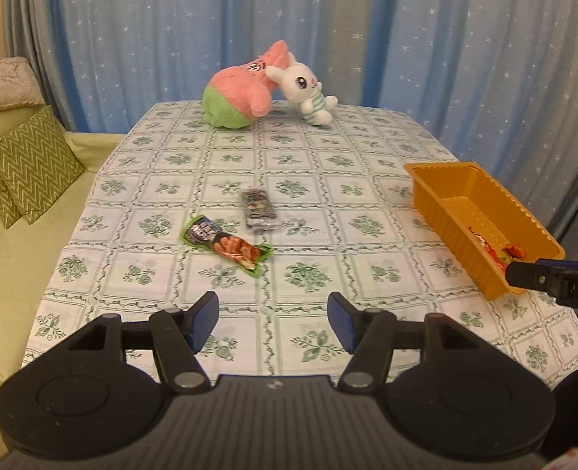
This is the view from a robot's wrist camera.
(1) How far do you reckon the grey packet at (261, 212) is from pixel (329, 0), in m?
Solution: That's roughly 0.714 metres.
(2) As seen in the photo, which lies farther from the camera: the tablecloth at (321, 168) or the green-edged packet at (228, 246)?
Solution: the tablecloth
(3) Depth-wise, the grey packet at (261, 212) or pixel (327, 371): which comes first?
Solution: Pixel (327, 371), I think.
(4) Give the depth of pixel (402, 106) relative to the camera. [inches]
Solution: I'd say 33.4 inches.
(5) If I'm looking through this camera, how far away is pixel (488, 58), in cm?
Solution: Depth: 64.7 centimetres.
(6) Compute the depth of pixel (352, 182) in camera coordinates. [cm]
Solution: Close to 47.7 centimetres.
